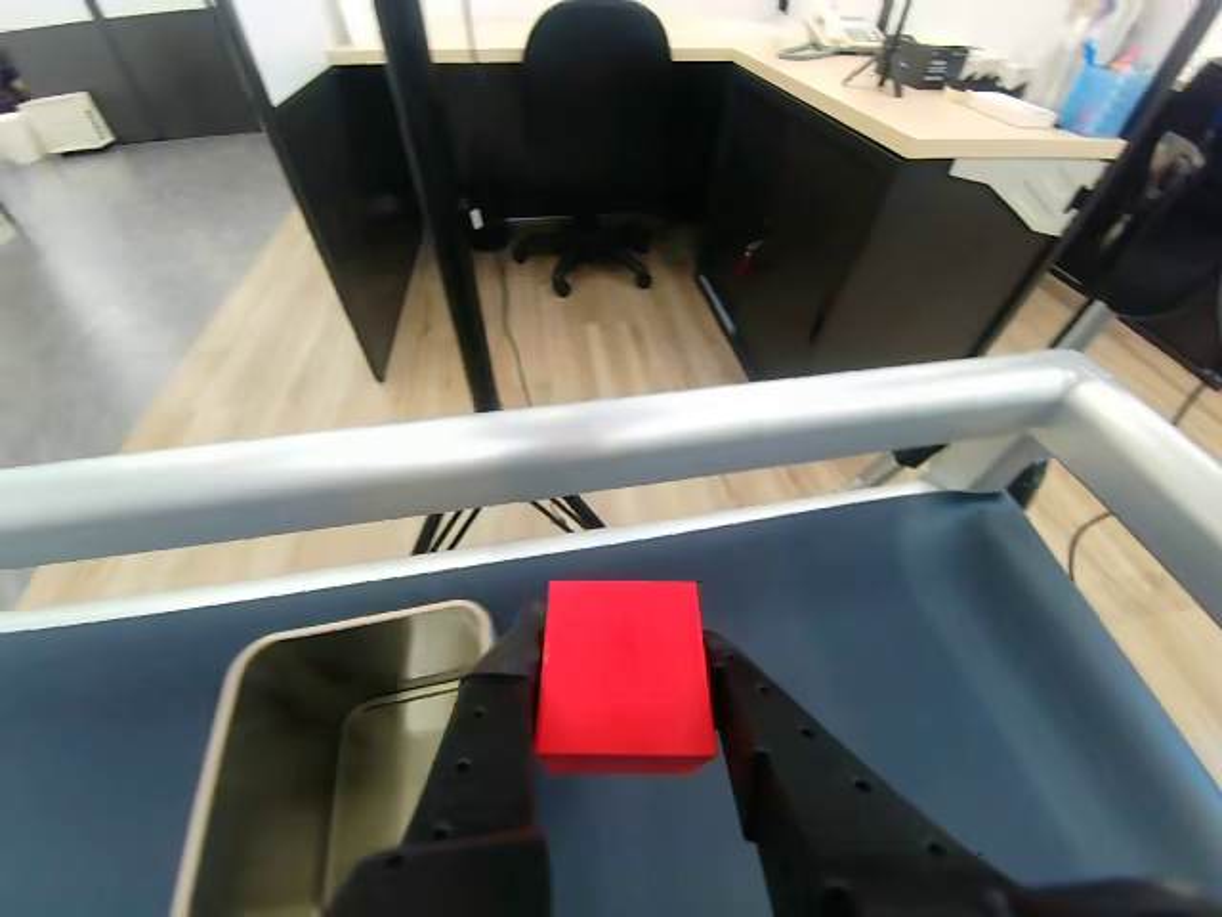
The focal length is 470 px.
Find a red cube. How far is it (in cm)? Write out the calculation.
Location: (619, 677)
Edges: (541, 678), (707, 678)
Size in the image = 707 − 541 = 166 px
Actual size ≈ 4.0 cm
Distance from the camera = focal length × actual size ÷ size in the image = 470 × 4.0 ÷ 166 = 11.3 cm
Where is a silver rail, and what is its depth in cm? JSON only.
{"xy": [571, 449], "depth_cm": 20.3}
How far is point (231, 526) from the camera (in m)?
0.201
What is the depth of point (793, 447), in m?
0.220
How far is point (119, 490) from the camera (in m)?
0.192
